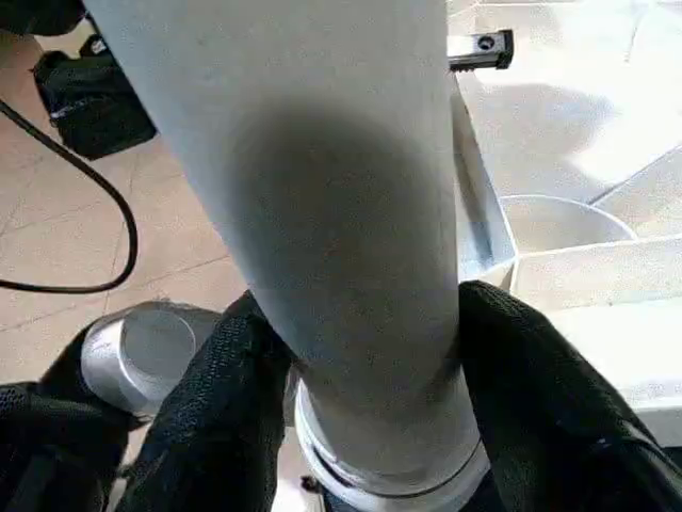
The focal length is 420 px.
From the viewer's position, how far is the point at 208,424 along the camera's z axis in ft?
0.218

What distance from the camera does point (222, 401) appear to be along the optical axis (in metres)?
0.069

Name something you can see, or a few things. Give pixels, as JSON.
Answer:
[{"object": "leg", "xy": [321, 213]}]
